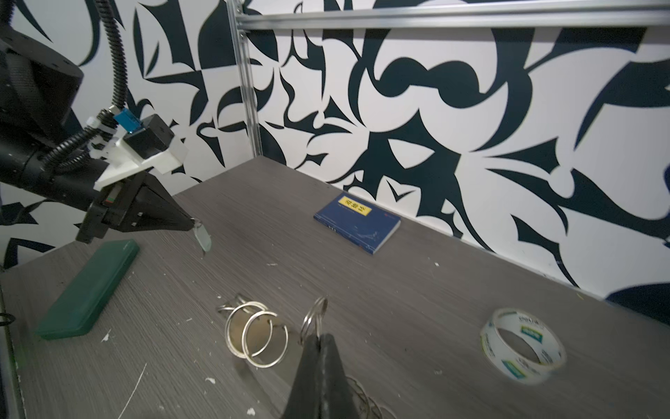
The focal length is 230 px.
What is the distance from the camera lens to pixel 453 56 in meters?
0.455

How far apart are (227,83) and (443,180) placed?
0.737 meters

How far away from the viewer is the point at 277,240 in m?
0.565

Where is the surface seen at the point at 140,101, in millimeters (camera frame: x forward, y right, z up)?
(636, -485, 282)

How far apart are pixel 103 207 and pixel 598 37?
0.673 metres

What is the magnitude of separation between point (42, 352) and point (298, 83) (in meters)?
0.770

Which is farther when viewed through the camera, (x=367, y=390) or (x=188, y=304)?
(x=188, y=304)

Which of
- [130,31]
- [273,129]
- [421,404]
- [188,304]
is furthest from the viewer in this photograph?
[273,129]

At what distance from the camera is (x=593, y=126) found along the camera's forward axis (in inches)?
15.09

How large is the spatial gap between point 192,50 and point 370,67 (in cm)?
52.3

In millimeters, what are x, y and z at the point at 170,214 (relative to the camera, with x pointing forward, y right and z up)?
(303, -193, -3)

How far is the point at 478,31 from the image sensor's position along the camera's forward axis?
41.7 cm

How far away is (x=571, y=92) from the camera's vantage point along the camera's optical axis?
382mm

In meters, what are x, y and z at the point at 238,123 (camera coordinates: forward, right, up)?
(0.881, -0.305, 0.313)

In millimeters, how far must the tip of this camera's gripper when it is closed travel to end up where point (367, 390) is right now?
311

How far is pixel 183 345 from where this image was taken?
0.382m

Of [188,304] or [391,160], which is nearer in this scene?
[188,304]

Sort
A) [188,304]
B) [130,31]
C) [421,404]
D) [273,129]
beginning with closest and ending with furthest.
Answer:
[421,404], [188,304], [130,31], [273,129]

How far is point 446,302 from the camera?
0.438 meters

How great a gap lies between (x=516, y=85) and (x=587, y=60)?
81mm

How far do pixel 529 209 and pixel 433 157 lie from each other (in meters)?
0.215

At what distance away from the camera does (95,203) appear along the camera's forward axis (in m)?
0.234

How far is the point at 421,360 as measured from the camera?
362 millimetres

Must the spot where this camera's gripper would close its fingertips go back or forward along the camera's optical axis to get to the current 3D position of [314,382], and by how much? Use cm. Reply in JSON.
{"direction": "back", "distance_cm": 2.4}

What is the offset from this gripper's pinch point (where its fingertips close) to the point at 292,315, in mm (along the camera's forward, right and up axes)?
(326, -49, -122)

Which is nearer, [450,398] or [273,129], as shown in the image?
[450,398]

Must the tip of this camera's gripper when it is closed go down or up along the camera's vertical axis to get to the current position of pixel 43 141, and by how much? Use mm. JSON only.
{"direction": "up", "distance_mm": 116}
